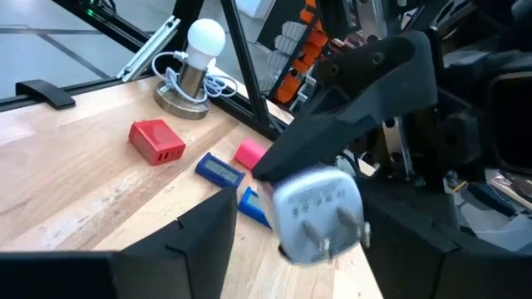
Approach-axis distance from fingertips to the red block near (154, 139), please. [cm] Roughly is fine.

Counting only the direction the gripper points, the red block near (154, 139) is ahead of the jaw tips by 22 centimeters.

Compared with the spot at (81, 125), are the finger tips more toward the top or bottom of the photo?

The finger tips are closer to the bottom edge than the spot at (81, 125).

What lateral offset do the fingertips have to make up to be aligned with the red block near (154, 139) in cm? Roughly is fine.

Seen from the wrist camera, the red block near (154, 139) is offset from the fingertips by 15 centimeters left.

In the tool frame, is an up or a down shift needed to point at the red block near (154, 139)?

For pointing at the red block near (154, 139), the required vertical shift in the gripper's frame is down.

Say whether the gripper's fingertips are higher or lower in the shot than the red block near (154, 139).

The gripper's fingertips are lower in the shot.

